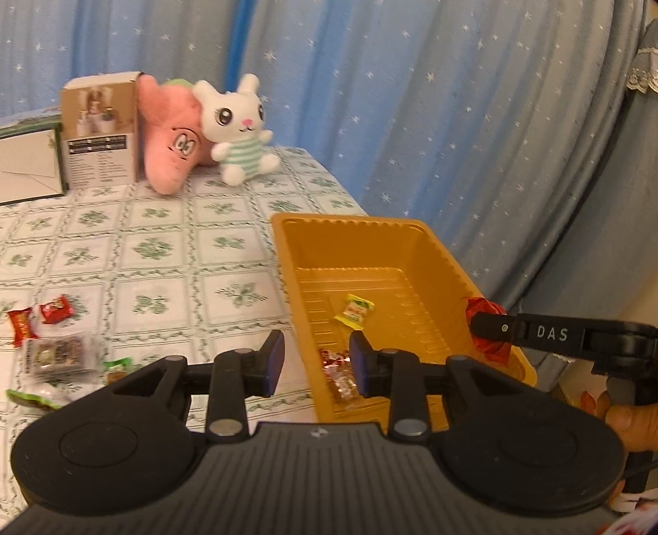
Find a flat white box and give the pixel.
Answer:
(22,169)

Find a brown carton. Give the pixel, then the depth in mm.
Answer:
(100,132), 370 mm

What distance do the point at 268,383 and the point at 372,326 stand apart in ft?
0.864

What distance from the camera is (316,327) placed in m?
0.324

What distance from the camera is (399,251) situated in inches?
16.71

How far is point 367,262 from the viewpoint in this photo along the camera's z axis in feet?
1.365

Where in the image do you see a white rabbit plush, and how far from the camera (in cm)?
(240, 128), 45.9 cm

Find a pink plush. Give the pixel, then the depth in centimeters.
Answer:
[173, 132], 43.9 centimeters

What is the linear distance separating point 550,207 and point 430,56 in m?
0.689

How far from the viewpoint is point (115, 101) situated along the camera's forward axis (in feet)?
1.153

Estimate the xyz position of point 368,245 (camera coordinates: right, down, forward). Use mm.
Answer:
(51, -28, 405)

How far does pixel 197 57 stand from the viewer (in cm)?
50.8

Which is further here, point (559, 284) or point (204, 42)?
point (559, 284)

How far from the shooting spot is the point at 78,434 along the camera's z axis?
1.77 inches

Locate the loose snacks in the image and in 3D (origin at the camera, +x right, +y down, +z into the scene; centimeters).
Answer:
[59,355], at (-23.4, 7.9, 19.2)

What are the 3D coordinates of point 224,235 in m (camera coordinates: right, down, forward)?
(-0.137, -0.041, 0.398)

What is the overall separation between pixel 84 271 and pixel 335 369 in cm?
30.5

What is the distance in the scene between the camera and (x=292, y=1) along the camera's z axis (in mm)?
481

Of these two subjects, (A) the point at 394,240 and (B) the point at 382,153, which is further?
(B) the point at 382,153

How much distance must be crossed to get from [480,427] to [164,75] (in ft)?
2.628

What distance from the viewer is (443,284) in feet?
1.198

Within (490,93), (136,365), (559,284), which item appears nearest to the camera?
(136,365)

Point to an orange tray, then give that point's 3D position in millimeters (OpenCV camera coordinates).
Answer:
(283, 247), at (-45, -20, 313)
